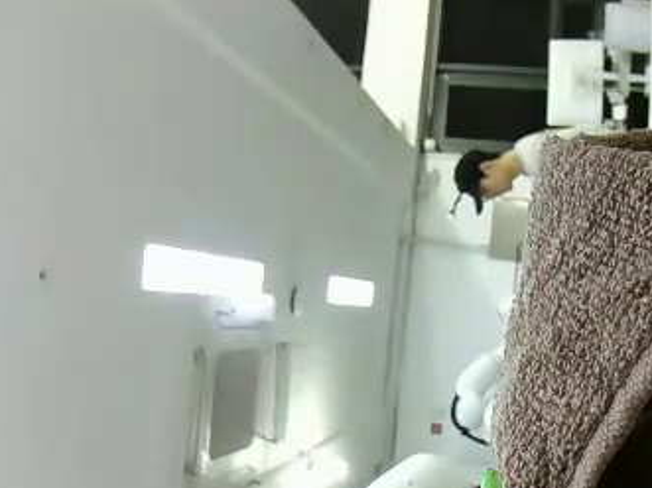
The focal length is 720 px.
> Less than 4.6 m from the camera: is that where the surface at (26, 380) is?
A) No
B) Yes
B)
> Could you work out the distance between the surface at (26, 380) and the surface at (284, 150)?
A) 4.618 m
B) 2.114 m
B)
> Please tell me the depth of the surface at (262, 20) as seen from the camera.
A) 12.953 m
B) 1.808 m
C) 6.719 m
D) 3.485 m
D)
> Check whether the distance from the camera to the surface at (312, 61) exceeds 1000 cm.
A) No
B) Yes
A)
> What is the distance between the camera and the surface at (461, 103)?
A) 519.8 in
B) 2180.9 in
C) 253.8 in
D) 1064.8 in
C)
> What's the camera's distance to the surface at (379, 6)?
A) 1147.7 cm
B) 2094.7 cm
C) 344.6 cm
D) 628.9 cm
D)
